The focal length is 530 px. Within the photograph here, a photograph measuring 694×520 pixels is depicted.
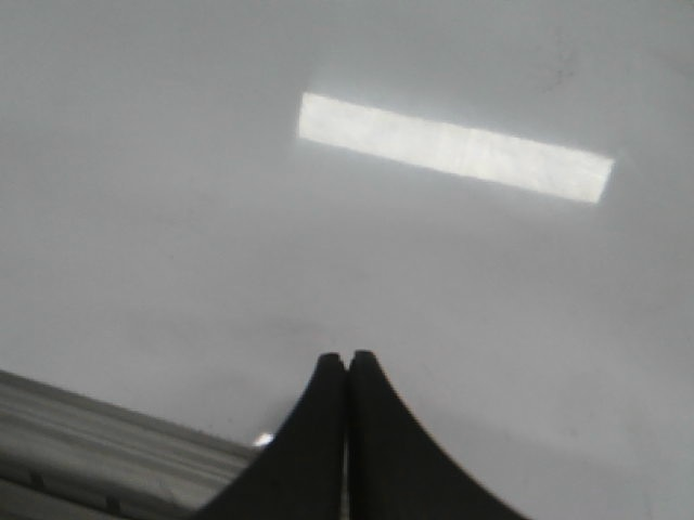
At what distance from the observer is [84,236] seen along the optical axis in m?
0.16

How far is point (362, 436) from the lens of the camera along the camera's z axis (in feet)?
0.28

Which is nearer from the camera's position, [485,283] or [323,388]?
[323,388]

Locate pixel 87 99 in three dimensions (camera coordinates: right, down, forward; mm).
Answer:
(-83, -47, 168)

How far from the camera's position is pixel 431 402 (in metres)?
0.16

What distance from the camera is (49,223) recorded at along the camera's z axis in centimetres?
16.1

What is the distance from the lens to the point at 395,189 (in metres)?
0.17

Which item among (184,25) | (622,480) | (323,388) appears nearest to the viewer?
(323,388)

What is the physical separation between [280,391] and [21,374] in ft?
0.23

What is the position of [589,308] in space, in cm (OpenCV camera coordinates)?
(7.3, 1.8, 16.4)

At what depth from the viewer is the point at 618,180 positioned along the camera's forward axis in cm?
17.1

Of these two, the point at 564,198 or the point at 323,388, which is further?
the point at 564,198

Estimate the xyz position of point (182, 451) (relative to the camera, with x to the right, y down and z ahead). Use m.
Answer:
(-0.047, 0.057, 0.149)

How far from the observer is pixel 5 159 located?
0.538 ft

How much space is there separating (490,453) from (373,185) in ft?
0.28

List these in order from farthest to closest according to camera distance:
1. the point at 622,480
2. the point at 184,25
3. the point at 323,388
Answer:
the point at 184,25 > the point at 622,480 > the point at 323,388

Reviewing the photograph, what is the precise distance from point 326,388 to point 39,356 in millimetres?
99

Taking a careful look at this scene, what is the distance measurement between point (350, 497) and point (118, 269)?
3.88 inches

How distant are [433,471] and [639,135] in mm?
146

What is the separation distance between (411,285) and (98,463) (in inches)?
4.06

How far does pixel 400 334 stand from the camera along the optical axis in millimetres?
160

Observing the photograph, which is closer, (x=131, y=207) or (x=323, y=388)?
(x=323, y=388)

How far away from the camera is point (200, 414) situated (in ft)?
0.50
